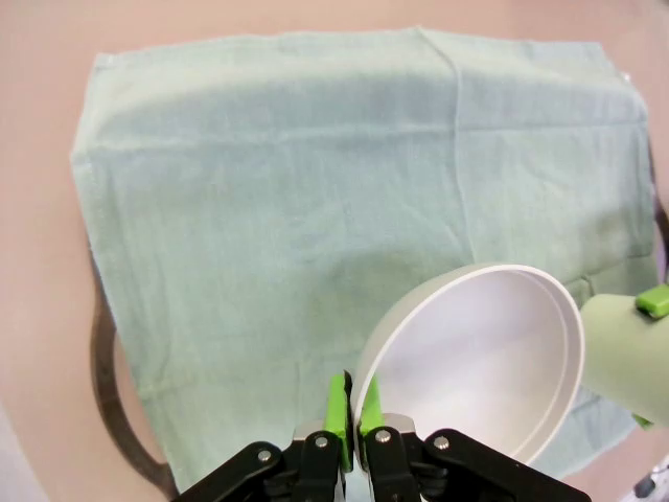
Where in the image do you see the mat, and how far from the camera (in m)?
[314, 188], 0.190 m

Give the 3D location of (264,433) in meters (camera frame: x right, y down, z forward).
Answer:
(-0.036, 0.099, 0.198)

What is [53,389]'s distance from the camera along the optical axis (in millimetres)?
165

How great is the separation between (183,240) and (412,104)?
143mm

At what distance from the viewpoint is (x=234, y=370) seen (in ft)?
0.629

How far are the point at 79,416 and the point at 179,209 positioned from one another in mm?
134

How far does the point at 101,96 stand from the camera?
16.0 cm

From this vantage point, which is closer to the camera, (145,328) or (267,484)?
(267,484)

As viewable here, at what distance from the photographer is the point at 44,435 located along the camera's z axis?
0.538ft

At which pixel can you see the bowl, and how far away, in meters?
(481,355), 0.171 meters

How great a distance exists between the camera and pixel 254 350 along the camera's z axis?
193mm

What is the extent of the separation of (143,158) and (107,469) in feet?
0.596

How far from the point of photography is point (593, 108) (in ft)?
0.773

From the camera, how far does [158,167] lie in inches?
6.59

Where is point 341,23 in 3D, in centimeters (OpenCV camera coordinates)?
(0.7, -13.8, 19.4)

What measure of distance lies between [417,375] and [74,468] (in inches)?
8.32

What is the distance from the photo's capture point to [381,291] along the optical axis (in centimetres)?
20.6

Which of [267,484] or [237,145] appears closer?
[267,484]
